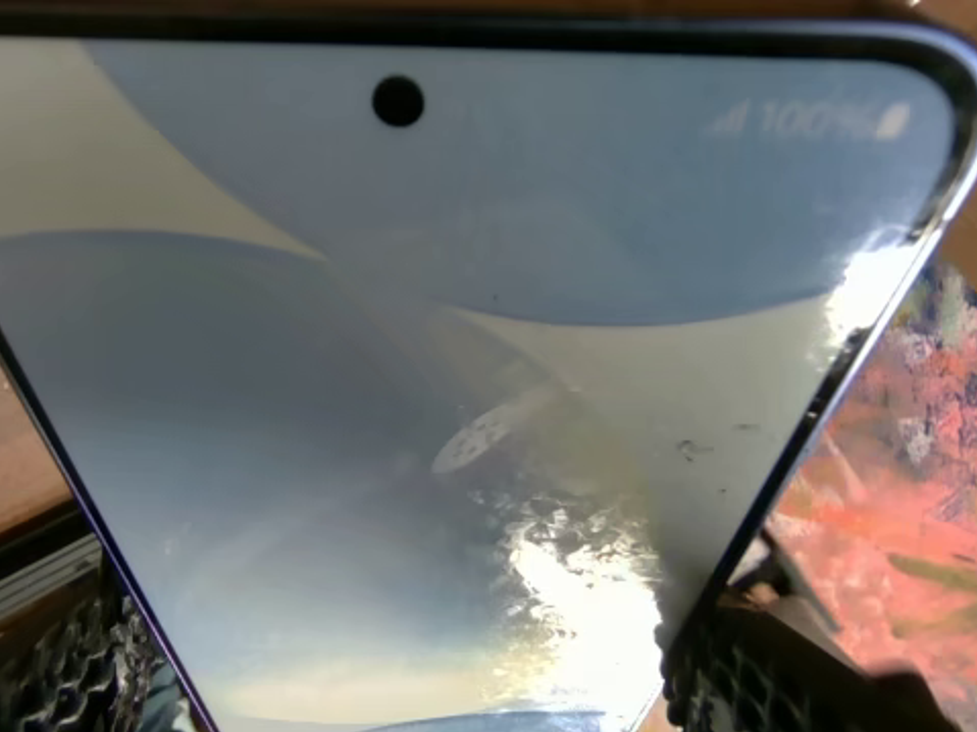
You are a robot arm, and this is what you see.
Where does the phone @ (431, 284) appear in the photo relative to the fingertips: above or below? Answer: above
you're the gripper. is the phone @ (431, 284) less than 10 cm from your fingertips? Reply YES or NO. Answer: YES
